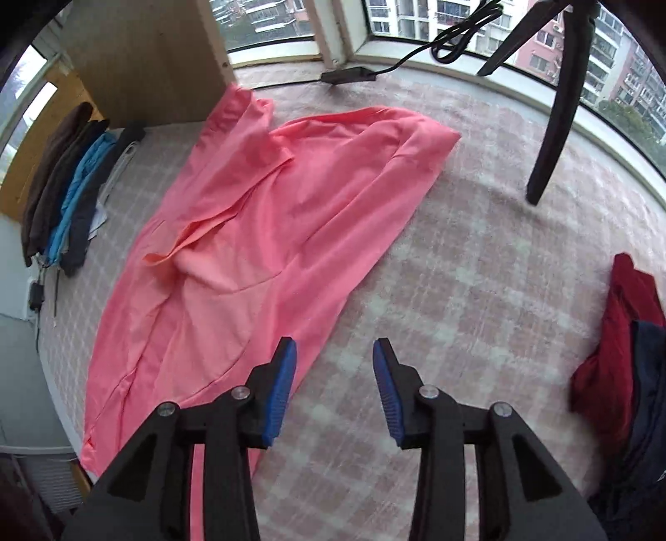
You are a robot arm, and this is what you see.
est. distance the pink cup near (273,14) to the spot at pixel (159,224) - Pink cup not visible
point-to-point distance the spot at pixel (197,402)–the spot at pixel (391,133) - 25 centimeters
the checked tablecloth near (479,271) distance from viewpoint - 14 centimeters
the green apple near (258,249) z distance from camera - No green apple in view
